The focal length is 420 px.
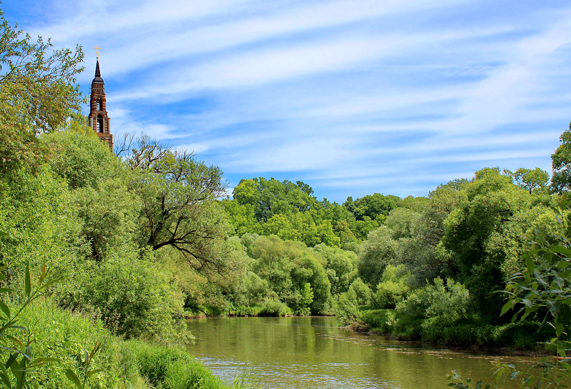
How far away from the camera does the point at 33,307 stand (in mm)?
9805

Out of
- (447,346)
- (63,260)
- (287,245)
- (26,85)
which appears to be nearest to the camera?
(26,85)

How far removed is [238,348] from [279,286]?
3764 cm

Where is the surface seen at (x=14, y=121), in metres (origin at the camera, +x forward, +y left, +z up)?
(11.95, 7.73, 2.07)

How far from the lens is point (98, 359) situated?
9.55 metres

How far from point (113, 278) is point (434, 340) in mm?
22341

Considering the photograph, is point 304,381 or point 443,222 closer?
point 304,381

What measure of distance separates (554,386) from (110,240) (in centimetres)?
2166

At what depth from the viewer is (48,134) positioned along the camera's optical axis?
24.4 metres

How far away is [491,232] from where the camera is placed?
26.5 m

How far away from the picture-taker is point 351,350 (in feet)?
86.3

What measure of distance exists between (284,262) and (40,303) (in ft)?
183

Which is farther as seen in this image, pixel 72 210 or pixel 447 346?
pixel 447 346

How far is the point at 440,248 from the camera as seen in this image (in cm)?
3152

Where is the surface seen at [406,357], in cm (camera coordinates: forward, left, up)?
(2333, -674, -905)

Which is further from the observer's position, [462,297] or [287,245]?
[287,245]

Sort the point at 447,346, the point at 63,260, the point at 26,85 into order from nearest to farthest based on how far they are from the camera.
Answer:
the point at 26,85 → the point at 63,260 → the point at 447,346

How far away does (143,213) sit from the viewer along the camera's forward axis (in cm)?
2783

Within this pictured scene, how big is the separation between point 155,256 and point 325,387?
1552 centimetres

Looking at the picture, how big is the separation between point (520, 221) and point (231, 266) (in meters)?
17.9

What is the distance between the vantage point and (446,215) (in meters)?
35.9

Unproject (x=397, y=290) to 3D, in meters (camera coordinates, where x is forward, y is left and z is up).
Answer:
(37.16, -9.94, -8.53)

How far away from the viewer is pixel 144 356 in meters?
13.0
